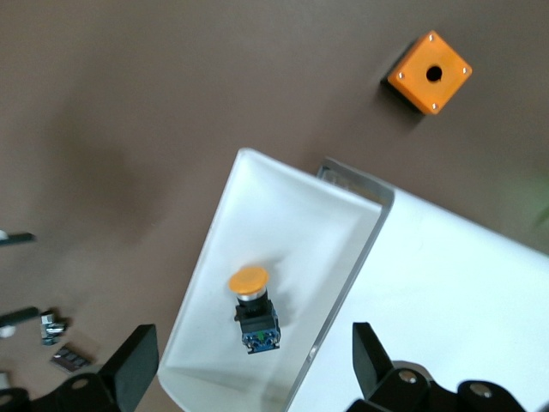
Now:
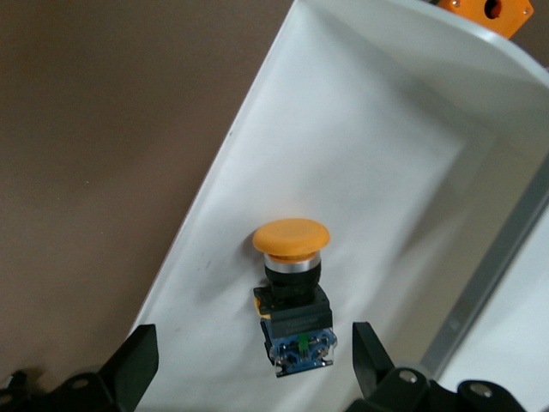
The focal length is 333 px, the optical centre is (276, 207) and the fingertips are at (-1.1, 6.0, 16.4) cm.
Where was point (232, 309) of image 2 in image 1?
[227, 317]
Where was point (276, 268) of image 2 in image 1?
[241, 298]
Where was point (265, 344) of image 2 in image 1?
[243, 336]
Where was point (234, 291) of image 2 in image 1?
[226, 308]
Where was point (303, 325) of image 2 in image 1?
[257, 327]
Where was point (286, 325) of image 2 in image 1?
[248, 327]
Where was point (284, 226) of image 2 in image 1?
[247, 273]
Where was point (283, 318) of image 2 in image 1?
[247, 323]
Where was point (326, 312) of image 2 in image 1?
[271, 319]
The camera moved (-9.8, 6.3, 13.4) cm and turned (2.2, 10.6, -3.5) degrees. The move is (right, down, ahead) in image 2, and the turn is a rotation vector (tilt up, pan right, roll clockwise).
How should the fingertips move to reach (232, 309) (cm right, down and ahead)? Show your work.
In image 1: (227, 317)
Lens distortion: small
With the camera's turn undone = (227, 317) rotated by (-2.2, -10.6, 3.5) degrees = (153, 332)
Shift in x = 153 - 232 = -79 px
Pixels from centre = 153 - 276 = -123 px
Depth = (focal length · move right - pixels from centre · move ahead) / shift = (333 · (-9.8) - (-123) · 13.4) / (-79) = (-3263.4 - (-1648.2)) / (-79) = -1615.2 / (-79) = 20.4 cm
Right of the camera = (x - centre x) · depth / focal length = (232 - 276) · 20.4 / 333 = -2.7 cm
Down from the camera = (y - centre y) · depth / focal length = (309 - 207) · 20.4 / 333 = 6.2 cm
From the fingertips = (right, down, depth) - fingertips = (-2.7, 6.2, 20.4) - (-1.1, 6.0, 16.4) = (-1.6, 0.2, 4.0) cm
If I closed now, would that point be between the fingertips? no
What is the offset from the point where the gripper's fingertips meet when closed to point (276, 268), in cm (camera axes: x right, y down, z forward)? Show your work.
In image 1: (241, 298)
Lens distortion: small
With the camera's turn undone = (241, 298) rotated by (-2.2, -10.6, 3.5) degrees = (170, 311)
Shift in x = 170 - 276 = -106 px
Pixels from centre = 170 - 276 = -106 px
Depth = (focal length · move right - pixels from centre · move ahead) / shift = (333 · (-9.8) - (-106) · 13.4) / (-106) = (-3263.4 - (-1420.4)) / (-106) = -1843 / (-106) = 17.4 cm
Right of the camera = (x - centre x) · depth / focal length = (276 - 276) · 17.4 / 333 = 0.0 cm
Down from the camera = (y - centre y) · depth / focal length = (268 - 207) · 17.4 / 333 = 3.2 cm
From the fingertips = (right, down, depth) - fingertips = (0.0, 3.2, 17.4) - (-1.1, 6.0, 16.4) = (1.1, -2.8, 1.0) cm
If I closed now, would that point be between the fingertips? no
